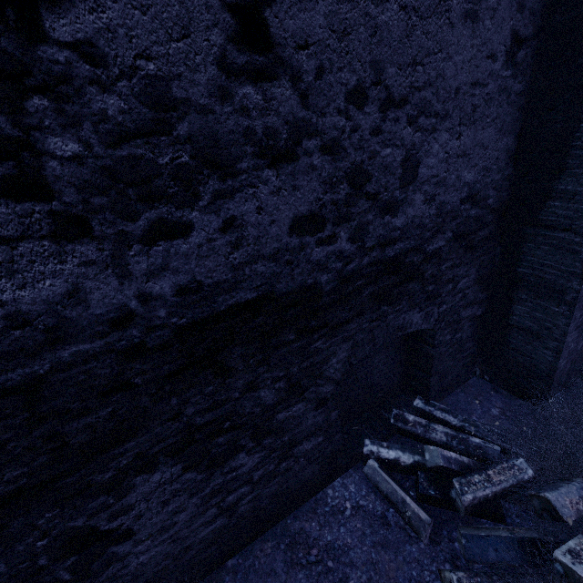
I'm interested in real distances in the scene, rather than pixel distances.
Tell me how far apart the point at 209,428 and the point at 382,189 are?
7.06 feet

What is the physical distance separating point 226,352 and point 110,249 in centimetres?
92

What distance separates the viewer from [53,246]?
1.31m

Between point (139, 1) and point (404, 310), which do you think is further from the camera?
point (404, 310)

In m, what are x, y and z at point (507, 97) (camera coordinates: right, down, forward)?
(1.94, -1.75, 2.62)

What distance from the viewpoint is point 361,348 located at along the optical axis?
2670 millimetres

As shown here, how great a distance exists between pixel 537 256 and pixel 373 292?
6.89 ft

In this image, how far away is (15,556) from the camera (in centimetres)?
164

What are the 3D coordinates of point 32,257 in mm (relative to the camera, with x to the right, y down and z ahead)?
(-1141, -150, 1283)

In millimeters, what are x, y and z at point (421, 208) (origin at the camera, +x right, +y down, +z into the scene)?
(1108, -711, 2488)

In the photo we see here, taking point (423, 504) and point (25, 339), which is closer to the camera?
point (25, 339)

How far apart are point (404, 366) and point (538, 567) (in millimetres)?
2012

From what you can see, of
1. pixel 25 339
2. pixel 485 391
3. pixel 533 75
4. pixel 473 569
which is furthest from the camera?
pixel 485 391

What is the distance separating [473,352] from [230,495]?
349cm

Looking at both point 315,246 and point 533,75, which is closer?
point 315,246

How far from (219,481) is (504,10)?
4.27 meters

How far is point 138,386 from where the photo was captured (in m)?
1.70

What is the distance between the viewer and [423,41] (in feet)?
6.44

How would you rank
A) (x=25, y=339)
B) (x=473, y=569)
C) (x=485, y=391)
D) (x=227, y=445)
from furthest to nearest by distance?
(x=485, y=391)
(x=473, y=569)
(x=227, y=445)
(x=25, y=339)

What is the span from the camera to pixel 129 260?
147cm

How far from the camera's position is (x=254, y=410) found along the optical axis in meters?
2.23

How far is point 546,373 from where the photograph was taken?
344 centimetres

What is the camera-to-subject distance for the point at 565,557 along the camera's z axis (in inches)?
77.7
